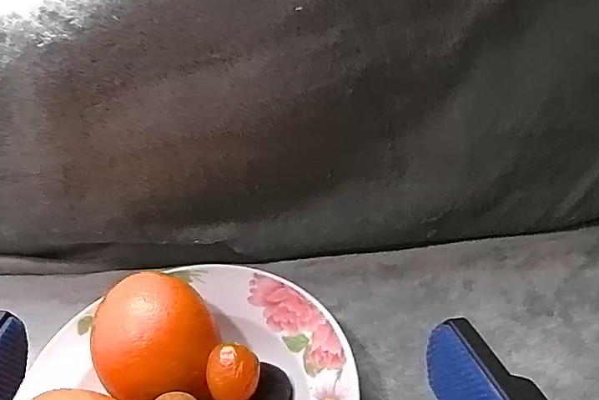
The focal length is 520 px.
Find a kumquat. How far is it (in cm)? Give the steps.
Position in the image: (234, 374)
Edge pixels: (205, 371), (258, 379)
Span in pixels = √((258 - 205)² + (379 - 371)²) = 54 px
Physical span ≈ 2.4 cm
Depth = focal length × physical span / span in pixels = 520 × 2.4 / 54 = 23.1 cm
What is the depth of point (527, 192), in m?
0.26
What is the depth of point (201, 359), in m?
0.23
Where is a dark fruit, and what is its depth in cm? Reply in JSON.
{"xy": [275, 389], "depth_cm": 22.8}
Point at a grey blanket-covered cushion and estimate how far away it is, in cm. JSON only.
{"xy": [263, 51], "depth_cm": 24.3}
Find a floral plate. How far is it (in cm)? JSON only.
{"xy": [321, 360], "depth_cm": 22.8}
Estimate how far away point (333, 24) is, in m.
0.23
